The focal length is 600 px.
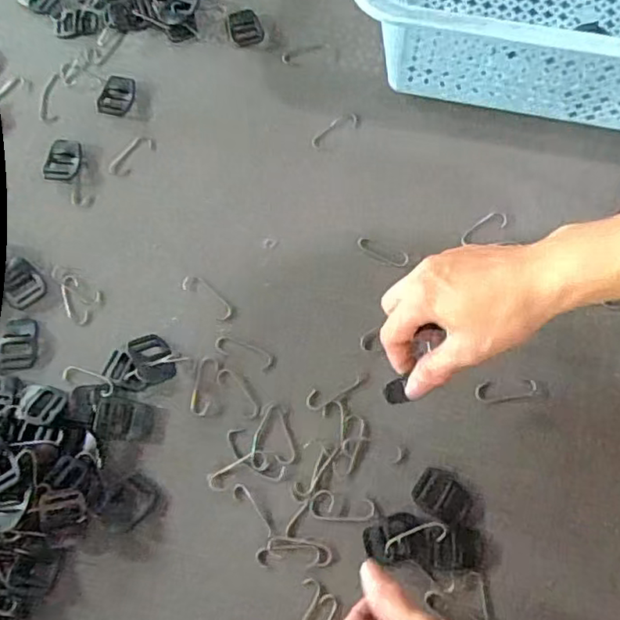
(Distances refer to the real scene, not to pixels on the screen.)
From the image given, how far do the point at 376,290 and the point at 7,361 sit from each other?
28.4 cm

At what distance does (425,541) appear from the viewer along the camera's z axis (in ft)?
1.305

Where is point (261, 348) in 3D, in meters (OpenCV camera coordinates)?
(-0.036, 0.029, 0.448)

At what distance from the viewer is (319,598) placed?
1.293 ft

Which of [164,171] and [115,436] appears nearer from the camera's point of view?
[115,436]

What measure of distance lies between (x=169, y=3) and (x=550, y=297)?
436 millimetres

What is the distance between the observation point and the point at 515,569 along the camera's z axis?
396mm

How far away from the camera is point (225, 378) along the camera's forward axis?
1.453 ft

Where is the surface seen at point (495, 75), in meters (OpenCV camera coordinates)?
(0.139, -0.176, 0.449)

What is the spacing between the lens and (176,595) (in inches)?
15.78

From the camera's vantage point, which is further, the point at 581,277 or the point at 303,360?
the point at 303,360

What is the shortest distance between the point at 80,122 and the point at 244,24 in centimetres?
17.0

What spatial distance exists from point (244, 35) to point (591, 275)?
38.5 centimetres

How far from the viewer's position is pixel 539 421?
0.424 metres

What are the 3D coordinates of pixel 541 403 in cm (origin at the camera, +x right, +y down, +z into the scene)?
(16.6, 6.7, 42.7)

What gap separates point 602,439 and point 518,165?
0.221 m

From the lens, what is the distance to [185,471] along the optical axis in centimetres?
42.3

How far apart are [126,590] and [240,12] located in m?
0.484

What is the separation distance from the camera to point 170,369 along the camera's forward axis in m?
0.441

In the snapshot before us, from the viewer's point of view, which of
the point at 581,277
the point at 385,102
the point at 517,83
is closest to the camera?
the point at 581,277

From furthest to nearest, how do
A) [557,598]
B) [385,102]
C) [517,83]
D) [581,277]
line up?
[385,102], [517,83], [557,598], [581,277]

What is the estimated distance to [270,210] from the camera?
48.4 centimetres
